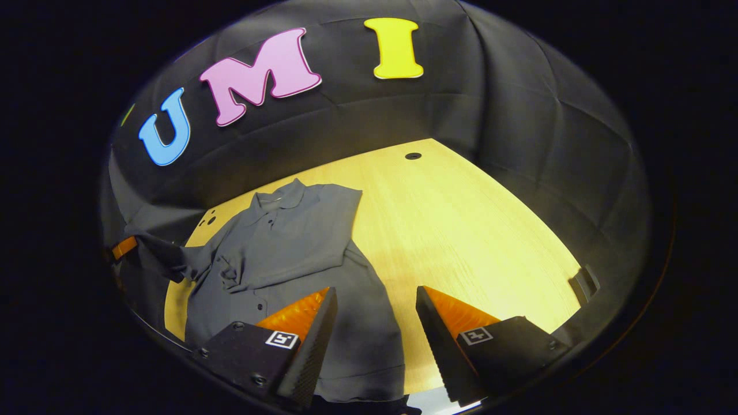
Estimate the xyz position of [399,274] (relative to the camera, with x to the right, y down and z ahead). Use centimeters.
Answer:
(4.4, 10.5, 26.0)

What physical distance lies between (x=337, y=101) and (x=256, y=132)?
280mm

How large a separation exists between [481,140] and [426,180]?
0.375 m

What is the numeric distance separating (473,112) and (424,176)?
0.393m

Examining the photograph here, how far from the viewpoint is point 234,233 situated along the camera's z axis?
451mm

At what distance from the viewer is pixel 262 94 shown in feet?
1.175

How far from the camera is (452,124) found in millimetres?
578

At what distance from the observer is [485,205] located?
0.321 m

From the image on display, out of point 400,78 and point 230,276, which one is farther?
point 400,78

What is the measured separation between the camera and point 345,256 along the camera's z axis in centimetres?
30.1

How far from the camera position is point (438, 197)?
38.0 cm

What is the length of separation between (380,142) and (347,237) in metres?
0.467

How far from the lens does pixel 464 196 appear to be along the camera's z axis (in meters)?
0.360

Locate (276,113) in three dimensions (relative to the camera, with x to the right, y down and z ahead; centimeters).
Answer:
(-28.2, -33.8, 43.2)

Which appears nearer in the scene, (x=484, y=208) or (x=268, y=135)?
(x=484, y=208)

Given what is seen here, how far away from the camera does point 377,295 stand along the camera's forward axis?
0.235 meters

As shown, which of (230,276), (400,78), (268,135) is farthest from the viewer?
(268,135)

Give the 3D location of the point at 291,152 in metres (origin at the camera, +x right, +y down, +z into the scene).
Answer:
(-0.273, -0.237, 0.572)

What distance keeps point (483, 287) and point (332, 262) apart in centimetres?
23.2

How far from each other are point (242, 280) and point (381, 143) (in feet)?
2.118

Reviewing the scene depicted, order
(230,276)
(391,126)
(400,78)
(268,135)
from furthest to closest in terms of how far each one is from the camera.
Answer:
(391,126) > (268,135) > (400,78) > (230,276)

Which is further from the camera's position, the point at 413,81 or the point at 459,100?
the point at 459,100

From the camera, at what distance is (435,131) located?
629 millimetres
